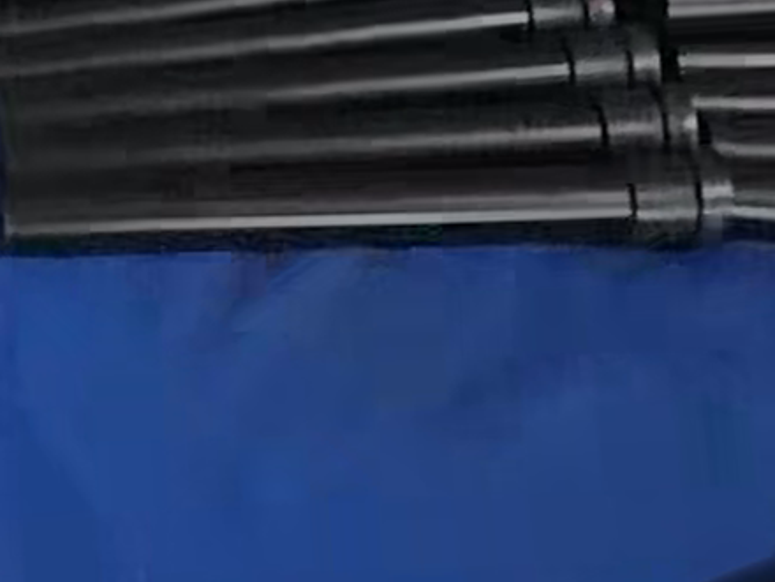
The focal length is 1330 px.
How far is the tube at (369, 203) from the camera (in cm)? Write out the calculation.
Edges: (10, 194), (727, 194)
Real span ≈ 24.6 cm
Span in pixels = 727 - 10 = 717 px
Distance from the camera = focal length · real span / span in pixels = 1330 · 24.6 / 717 = 45.6 cm
